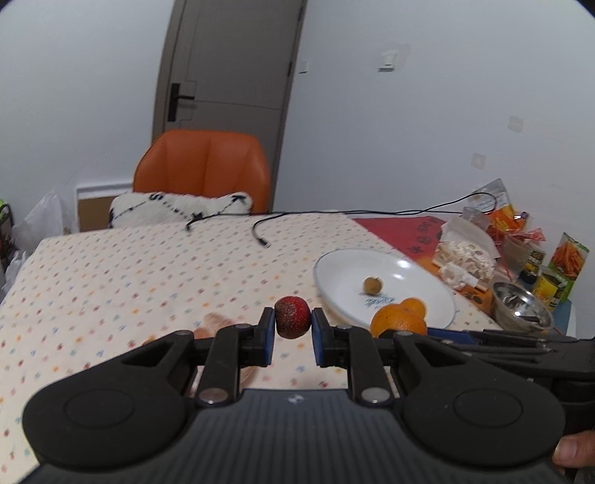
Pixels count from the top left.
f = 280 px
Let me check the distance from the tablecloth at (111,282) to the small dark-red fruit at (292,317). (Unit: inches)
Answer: 11.8in
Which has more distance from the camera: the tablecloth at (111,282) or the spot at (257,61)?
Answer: the spot at (257,61)
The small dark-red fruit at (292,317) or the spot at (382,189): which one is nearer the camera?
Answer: the small dark-red fruit at (292,317)
